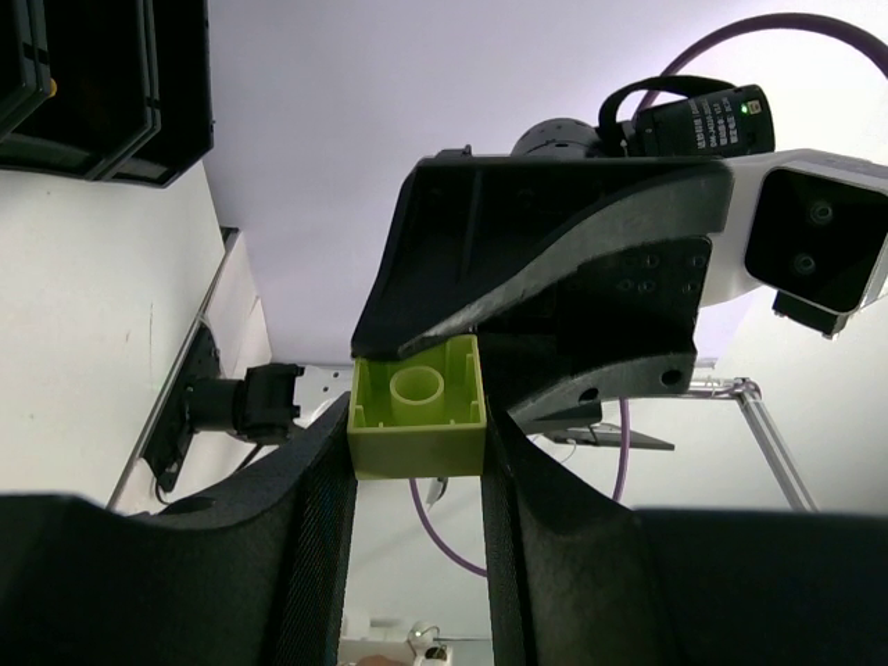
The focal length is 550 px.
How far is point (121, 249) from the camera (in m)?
0.494
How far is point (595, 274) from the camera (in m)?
0.181
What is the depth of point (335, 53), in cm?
61.6
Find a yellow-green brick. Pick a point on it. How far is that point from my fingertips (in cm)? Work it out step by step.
Where the fingertips would meet: pixel (420, 401), depth ≈ 14.9 cm
Yellow-green brick: pixel (418, 408), depth ≈ 12.8 cm
Forward = object depth − fingertip depth = 12.8 − 14.9 = -2.1 cm
Right of the fingertips ≈ 0.0 cm
Down from the fingertips ≈ -0.1 cm
Distance = √(forward² + right² + down²) = √((-2.1)² + 0.0² + (-0.1)²) = 2.1 cm
